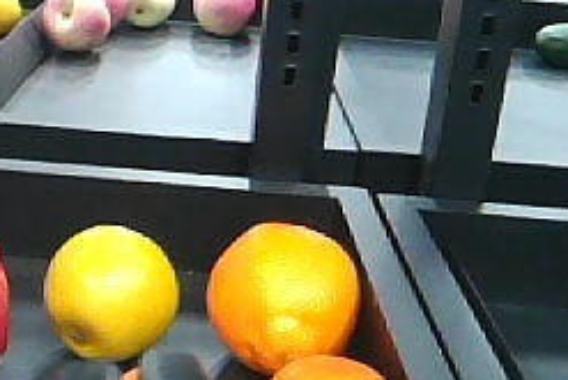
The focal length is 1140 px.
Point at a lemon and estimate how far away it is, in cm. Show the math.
Pixel: (113, 291)
Opposite edges: (44, 293), (178, 293)
Size in pixels = 178 - 44 = 134 px
Actual size ≈ 8.2 cm
Distance = focal length × actual size / size in pixels = 1140 × 8.2 / 134 = 69.8 cm
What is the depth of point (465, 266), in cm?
83.0
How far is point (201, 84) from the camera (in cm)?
134.4
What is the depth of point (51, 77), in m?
1.337
